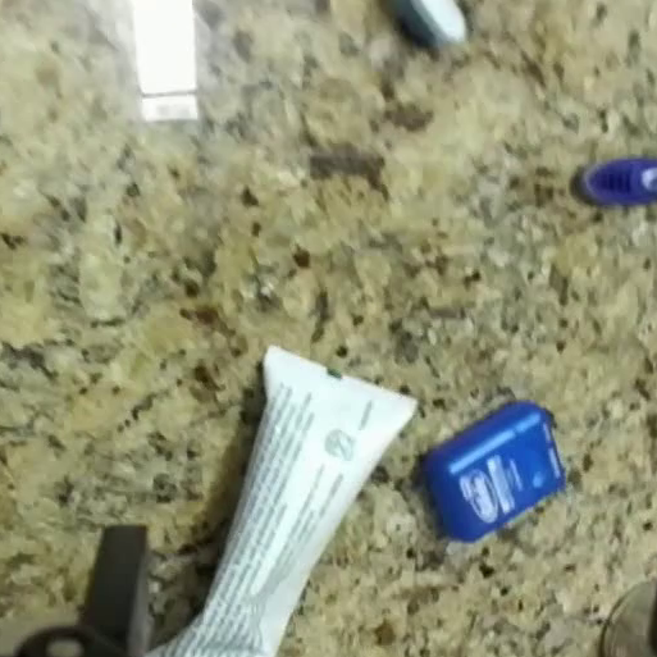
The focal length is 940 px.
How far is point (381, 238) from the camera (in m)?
0.326
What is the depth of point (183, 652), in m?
0.318
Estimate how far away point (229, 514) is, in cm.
33.6
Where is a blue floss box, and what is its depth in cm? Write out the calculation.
Location: (496, 471)
Endpoints: (431, 510), (552, 435)
Apparent size = sqrt((552 - 431)^2 + (510 - 435)^2) = 142 px
Real size: about 5.6 cm
Depth = focal length * real size / apparent size = 940 * 5.6 / 142 = 37.1 cm
